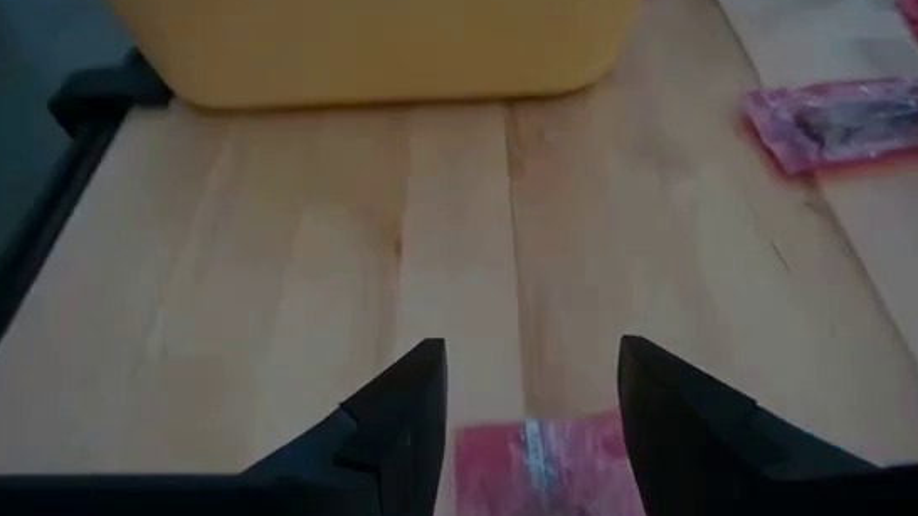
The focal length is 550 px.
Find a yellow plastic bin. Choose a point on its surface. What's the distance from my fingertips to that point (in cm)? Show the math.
Where the fingertips would meet: at (520, 358), depth ≈ 10.9 cm
Yellow plastic bin: at (264, 34), depth ≈ 23.5 cm
Forward = object depth - fingertip depth = 23.5 - 10.9 = 12.6 cm
Right of the fingertips ≈ -9.9 cm
Down from the fingertips ≈ -11.9 cm
Straight-line distance = √(forward² + right² + down²) = √(12.6² + (-9.9)² + (-11.9)²) = 20.0 cm
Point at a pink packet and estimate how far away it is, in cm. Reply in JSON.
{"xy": [851, 121], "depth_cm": 25.9}
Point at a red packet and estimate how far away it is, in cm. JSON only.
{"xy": [548, 493], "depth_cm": 16.5}
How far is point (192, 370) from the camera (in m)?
0.194
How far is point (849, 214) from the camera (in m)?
0.229
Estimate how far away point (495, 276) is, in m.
0.215
